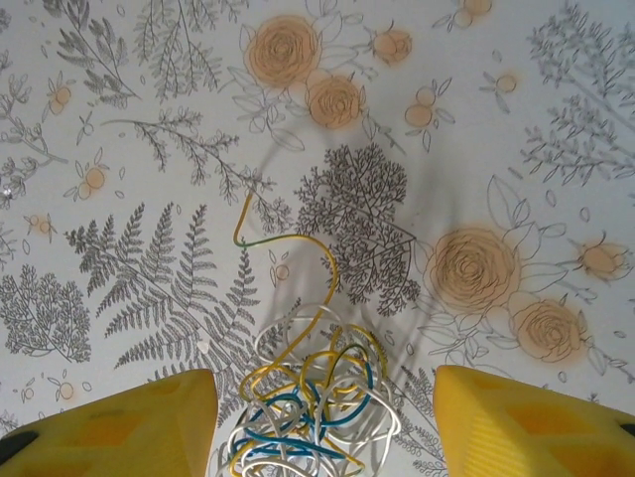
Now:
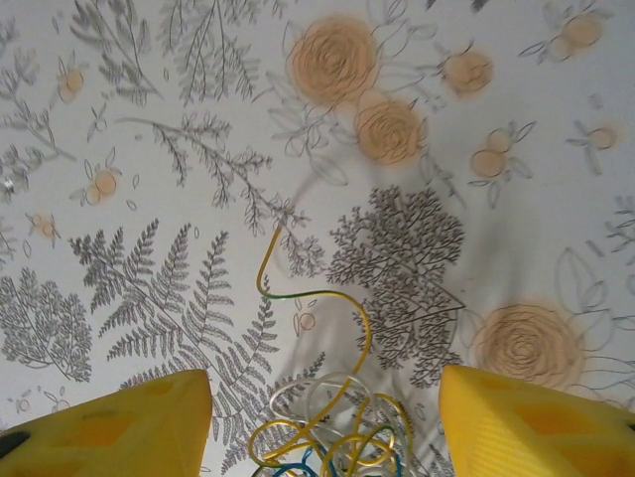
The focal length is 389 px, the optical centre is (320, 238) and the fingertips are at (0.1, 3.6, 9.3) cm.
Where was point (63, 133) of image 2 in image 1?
[54, 141]
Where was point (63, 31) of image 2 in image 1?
[50, 55]
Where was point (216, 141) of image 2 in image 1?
[190, 129]
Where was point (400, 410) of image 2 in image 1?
[372, 339]
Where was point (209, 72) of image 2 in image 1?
[180, 73]
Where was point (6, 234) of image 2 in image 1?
[6, 236]
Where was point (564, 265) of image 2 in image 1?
[492, 191]
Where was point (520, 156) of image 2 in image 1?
[443, 106]
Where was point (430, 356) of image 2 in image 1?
[391, 286]
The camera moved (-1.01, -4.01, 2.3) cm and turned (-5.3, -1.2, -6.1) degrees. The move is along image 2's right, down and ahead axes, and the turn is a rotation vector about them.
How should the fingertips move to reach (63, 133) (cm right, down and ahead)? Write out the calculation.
Match in image 1: (54, 141)
Lens distortion: small
Without the rotation = (54, 141) rotated by (5.3, 1.2, 6.1) degrees = (72, 75)
Shift in y = 75 - 133 = -58 px
Pixels from centre = 75 - 238 = -163 px
Depth = (focal length * move down - pixels from centre * move ahead) / shift = (389 * (-4.01) - (-163) * 2.3) / (-58) = (-1559.89 - (-374.9)) / (-58) = -1184.99 / (-58) = 20.4 cm
Right of the camera ≈ -13.7 cm
Down from the camera ≈ -5.5 cm
From the fingertips = (right, down, depth) - fingertips = (-13.7, -5.5, 20.4) - (0.1, 3.6, 9.3) = (-13.8, -9.1, 11.1) cm
Between the fingers? no
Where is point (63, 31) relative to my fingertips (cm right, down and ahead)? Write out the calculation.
Match in image 1: (50, 55)
Lens distortion: small
Without the rotation = (50, 55) rotated by (5.3, 1.2, 6.1) degrees = (72, -17)
Shift in y = -17 - 31 = -48 px
Pixels from centre = -17 - 238 = -255 px
Depth = (focal length * move down - pixels from centre * move ahead) / shift = (389 * (-4.01) - (-255) * 2.3) / (-48) = (-1559.89 - (-586.5)) / (-48) = -973.39 / (-48) = 20.3 cm
Right of the camera ≈ -13.6 cm
Down from the camera ≈ -10.9 cm
From the fingertips = (right, down, depth) - fingertips = (-13.6, -10.9, 20.3) - (0.1, 3.6, 9.3) = (-13.7, -14.5, 11.0) cm
Between the fingers? no
